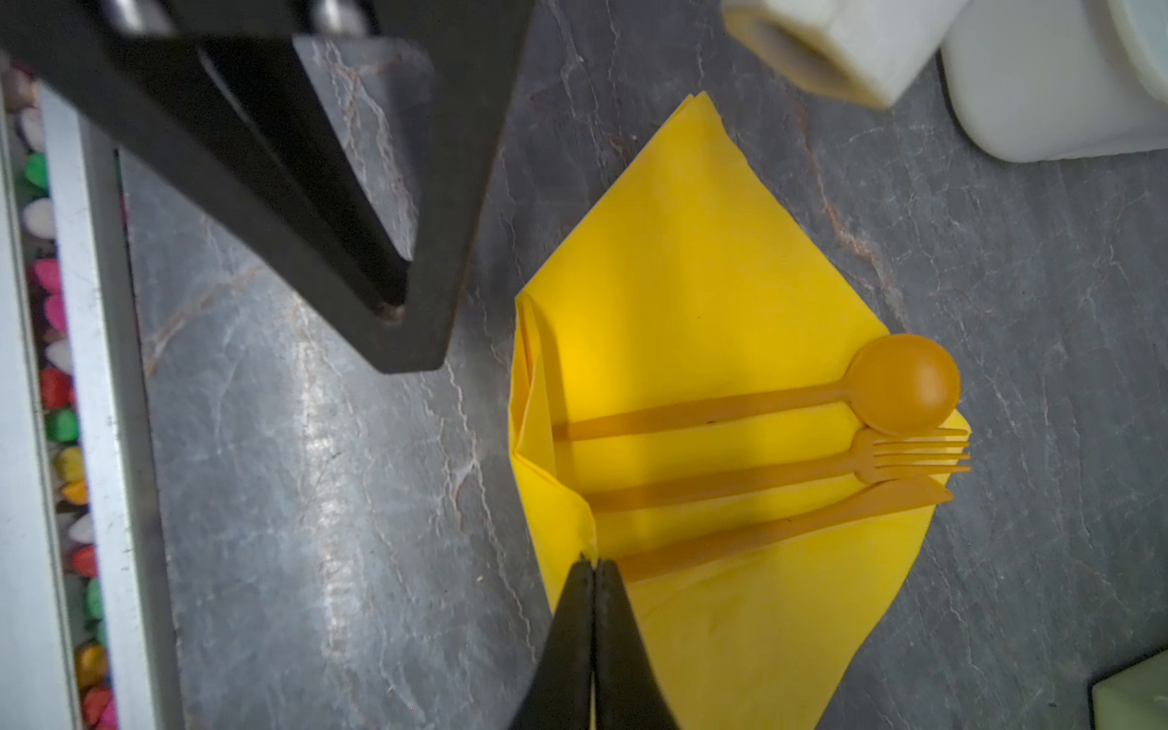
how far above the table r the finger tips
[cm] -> I'd estimate 5.6 cm.
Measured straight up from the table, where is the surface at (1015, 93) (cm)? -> It's 2.9 cm up.
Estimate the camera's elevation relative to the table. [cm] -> The camera is at 14.9 cm.
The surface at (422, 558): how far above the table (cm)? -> It's 0.0 cm up.
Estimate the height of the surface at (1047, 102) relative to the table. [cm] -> Its height is 3.7 cm.
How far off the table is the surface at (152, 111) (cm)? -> It's 8.4 cm up.
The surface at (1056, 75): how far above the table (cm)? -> It's 4.3 cm up.
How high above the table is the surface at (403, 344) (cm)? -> Its height is 5.2 cm.
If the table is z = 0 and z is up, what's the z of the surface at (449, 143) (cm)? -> It's 8.5 cm up.
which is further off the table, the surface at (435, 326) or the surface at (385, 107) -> It's the surface at (435, 326).
